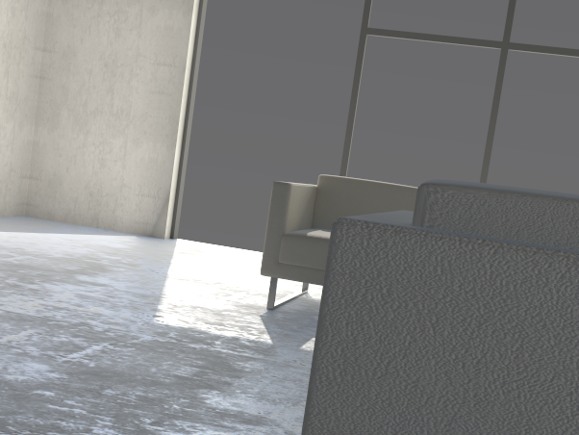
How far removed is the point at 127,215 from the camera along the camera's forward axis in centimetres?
664

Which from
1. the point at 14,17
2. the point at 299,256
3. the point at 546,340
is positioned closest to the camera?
the point at 546,340

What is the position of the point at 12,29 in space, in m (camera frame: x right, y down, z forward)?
(-2.02, -1.37, 6.35)

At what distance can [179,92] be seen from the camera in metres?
6.52

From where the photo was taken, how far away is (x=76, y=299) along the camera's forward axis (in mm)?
3509

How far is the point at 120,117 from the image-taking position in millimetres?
6636

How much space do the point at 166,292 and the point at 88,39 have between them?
3.30 m

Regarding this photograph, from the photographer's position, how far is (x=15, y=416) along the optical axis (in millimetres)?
1941

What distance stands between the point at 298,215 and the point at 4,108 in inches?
126

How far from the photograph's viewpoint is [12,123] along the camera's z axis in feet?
21.3

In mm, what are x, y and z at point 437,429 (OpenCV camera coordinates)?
(172, 247, 980)

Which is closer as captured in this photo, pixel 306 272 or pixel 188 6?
pixel 306 272

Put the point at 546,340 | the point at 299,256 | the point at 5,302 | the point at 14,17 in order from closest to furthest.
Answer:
the point at 546,340
the point at 5,302
the point at 299,256
the point at 14,17

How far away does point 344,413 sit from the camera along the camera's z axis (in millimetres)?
1005

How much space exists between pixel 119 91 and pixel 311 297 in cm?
291

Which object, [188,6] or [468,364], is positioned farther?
[188,6]

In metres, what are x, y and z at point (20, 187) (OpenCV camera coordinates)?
(-2.11, -0.23, 6.73)

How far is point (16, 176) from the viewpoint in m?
6.66

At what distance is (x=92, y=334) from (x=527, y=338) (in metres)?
2.18

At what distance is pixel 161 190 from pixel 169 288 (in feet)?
8.21

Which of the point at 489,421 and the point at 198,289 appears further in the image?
the point at 198,289

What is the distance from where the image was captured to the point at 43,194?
6799mm

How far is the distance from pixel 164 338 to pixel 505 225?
214 cm
